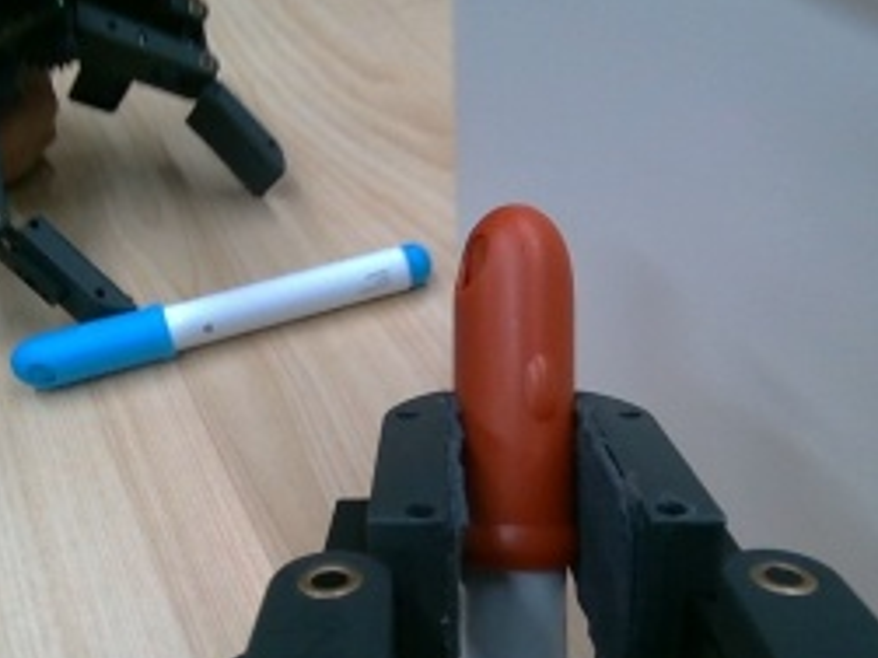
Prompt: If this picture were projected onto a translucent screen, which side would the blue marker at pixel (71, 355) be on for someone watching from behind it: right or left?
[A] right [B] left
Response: A

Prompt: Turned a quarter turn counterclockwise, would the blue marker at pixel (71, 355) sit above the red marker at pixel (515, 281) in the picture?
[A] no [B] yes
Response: A

